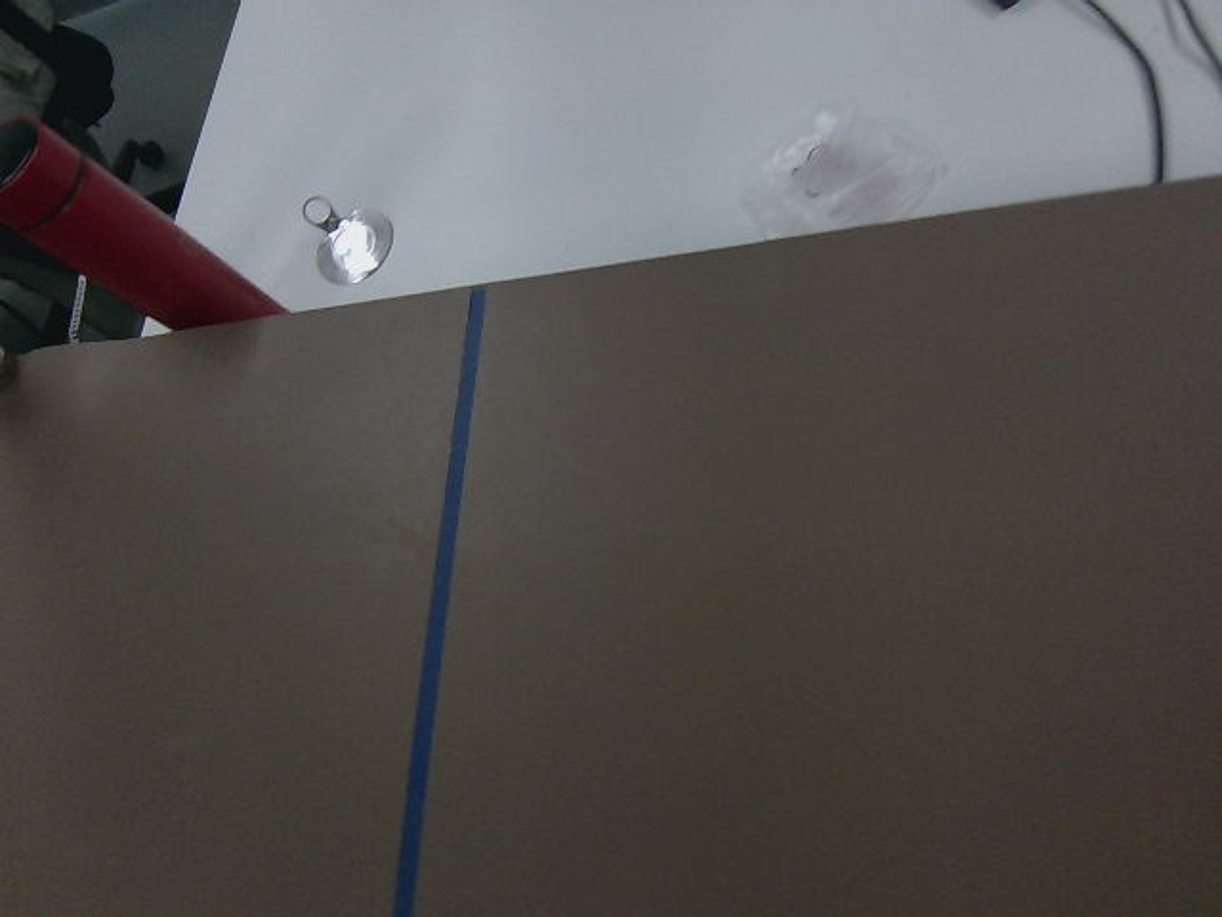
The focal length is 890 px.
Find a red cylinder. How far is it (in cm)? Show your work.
Location: (62, 199)
Edges: (96, 282), (152, 205)
Size in pixels = √((152 - 96)² + (282 - 205)²) = 95 px
Real size ≈ 5.9 cm
Depth = focal length × real size / size in pixels = 890 × 5.9 / 95 = 55.3 cm
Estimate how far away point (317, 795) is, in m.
0.42
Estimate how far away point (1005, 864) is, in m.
0.31
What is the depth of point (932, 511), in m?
0.37
